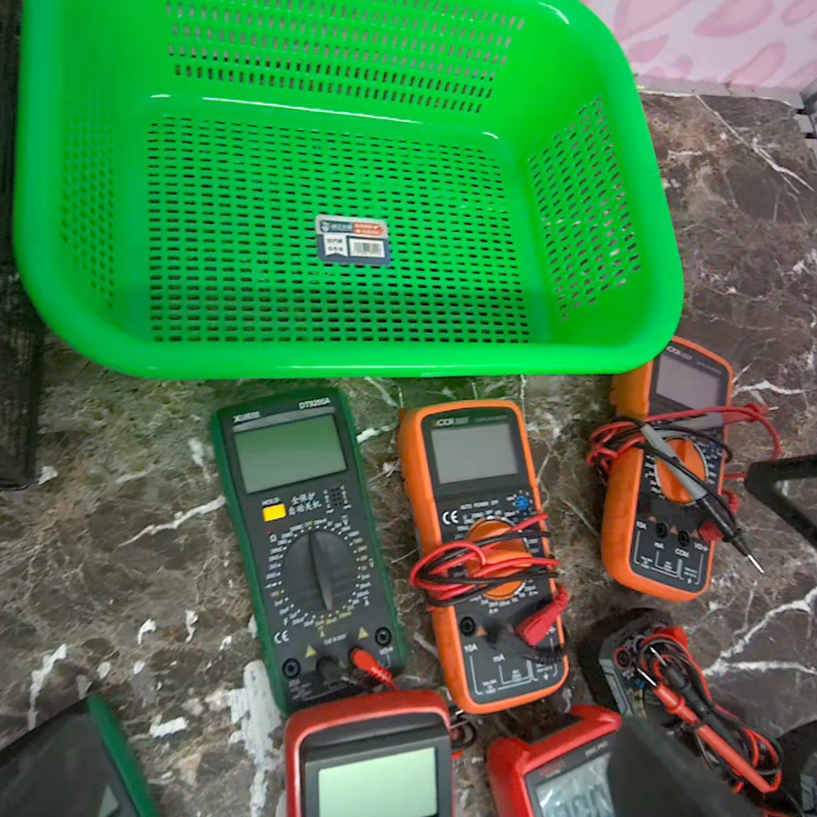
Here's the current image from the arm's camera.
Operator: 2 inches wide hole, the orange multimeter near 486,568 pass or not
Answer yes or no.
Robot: no
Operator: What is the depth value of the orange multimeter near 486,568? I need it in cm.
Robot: 31.0
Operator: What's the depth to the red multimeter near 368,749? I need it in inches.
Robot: 10.5
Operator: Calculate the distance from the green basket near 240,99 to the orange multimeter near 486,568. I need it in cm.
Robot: 35.0
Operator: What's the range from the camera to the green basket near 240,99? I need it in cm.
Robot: 39.3
